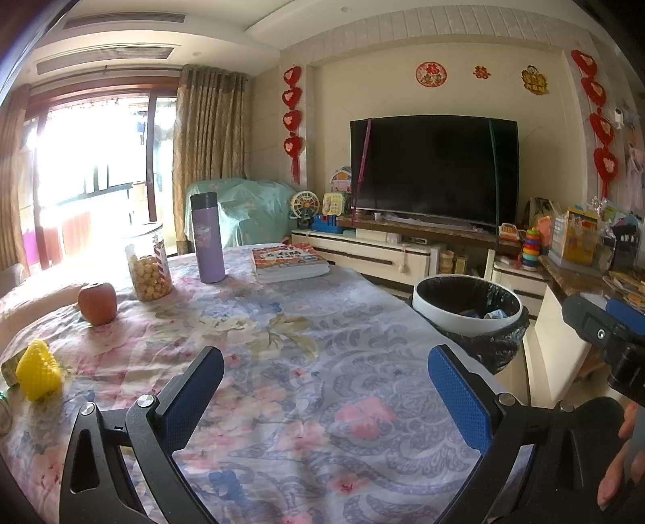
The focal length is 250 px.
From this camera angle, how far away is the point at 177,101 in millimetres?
1624

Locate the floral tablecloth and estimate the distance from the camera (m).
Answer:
(282,363), 0.261 m

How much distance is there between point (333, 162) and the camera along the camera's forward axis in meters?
1.956

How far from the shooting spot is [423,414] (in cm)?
18.7

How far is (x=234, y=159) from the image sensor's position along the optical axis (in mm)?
2369

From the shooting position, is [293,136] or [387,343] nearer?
[387,343]

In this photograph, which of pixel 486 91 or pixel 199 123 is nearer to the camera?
pixel 486 91

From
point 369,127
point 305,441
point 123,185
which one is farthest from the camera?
point 123,185

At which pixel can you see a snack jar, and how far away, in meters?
(150, 270), 0.395 meters

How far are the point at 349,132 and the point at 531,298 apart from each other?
176.7 cm

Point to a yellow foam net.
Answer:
(38, 369)

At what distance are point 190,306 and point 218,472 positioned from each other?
12.36 inches

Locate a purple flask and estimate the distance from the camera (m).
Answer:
(208, 238), 0.460 m

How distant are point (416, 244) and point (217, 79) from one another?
2572 millimetres

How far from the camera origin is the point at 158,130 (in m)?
1.910

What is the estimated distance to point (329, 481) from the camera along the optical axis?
0.433 feet

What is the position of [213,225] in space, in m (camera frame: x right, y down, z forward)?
(-0.233, -0.105, 0.464)

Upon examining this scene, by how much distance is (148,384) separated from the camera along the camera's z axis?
7.98 inches

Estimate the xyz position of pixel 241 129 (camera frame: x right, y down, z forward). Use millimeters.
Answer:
(-954, -1640, 2300)

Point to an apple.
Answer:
(98, 302)

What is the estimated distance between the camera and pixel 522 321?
278 millimetres

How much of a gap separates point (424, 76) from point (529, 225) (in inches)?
50.01
